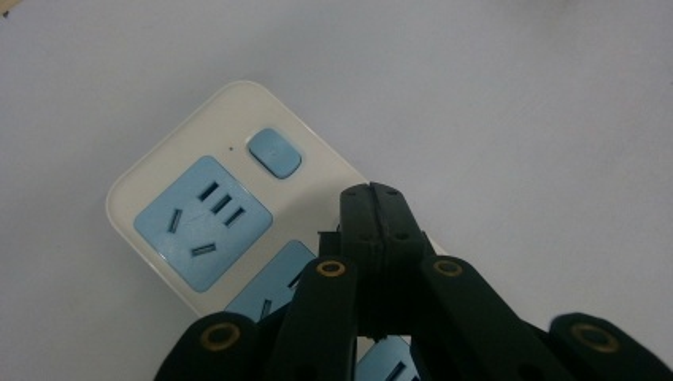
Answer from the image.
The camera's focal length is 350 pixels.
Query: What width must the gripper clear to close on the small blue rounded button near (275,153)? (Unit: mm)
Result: 12 millimeters
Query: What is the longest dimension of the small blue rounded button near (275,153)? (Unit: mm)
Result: It comes to about 20 millimeters.
